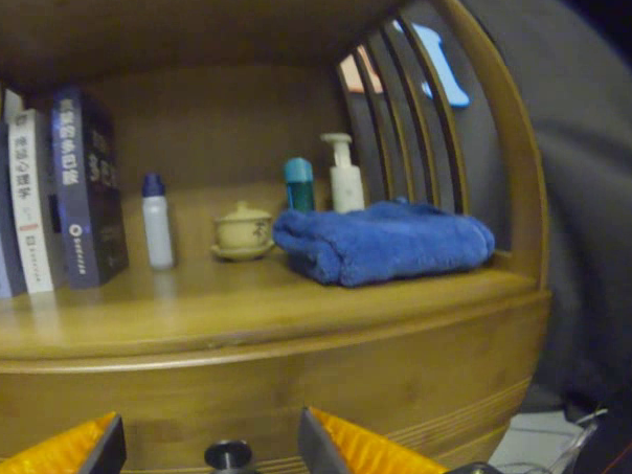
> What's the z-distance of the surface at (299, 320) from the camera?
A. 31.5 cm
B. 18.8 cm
B.
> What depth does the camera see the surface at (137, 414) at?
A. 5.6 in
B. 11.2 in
A.
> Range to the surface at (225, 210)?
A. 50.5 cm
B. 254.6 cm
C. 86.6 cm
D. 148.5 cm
A.
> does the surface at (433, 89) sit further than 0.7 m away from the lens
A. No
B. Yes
A.
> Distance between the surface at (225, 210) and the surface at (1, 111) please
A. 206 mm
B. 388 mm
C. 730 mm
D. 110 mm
B.
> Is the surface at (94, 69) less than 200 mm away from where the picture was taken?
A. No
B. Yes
A.
